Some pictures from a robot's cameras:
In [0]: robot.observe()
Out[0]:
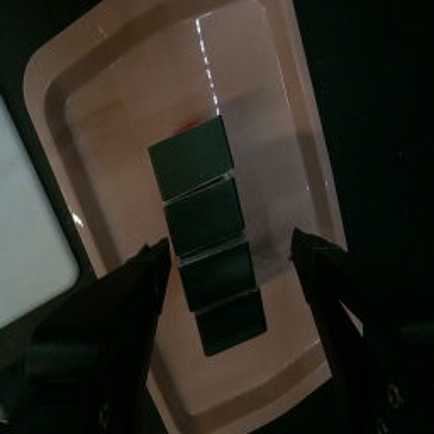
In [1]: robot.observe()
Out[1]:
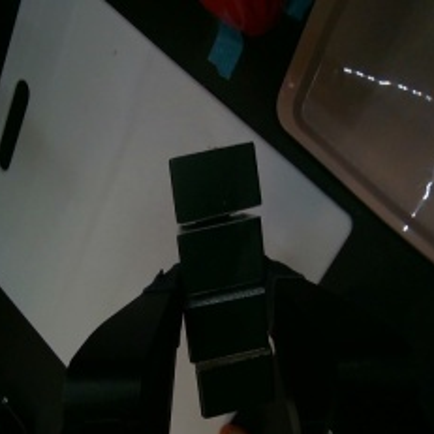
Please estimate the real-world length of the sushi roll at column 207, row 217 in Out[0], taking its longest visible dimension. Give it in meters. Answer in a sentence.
I make the sushi roll at column 207, row 217 in Out[0] about 0.035 m.
